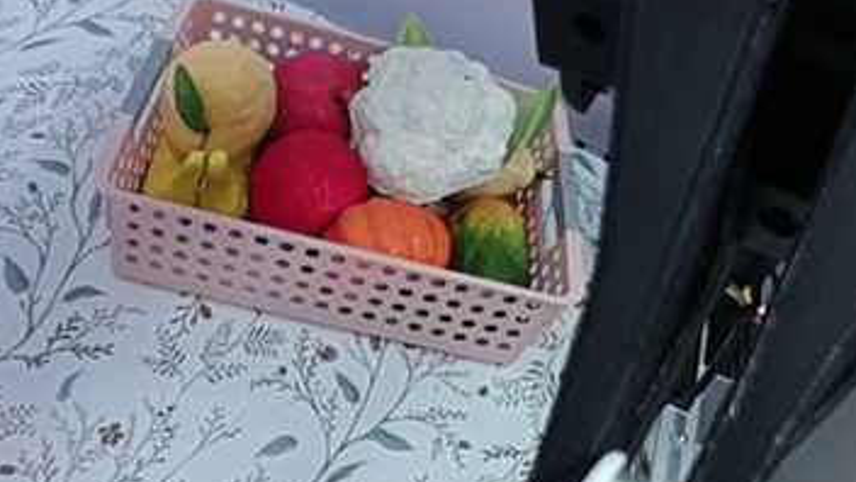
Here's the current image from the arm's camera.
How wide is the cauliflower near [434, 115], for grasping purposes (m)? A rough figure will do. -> 0.10 m
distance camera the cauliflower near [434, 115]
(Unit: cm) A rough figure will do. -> 50 cm
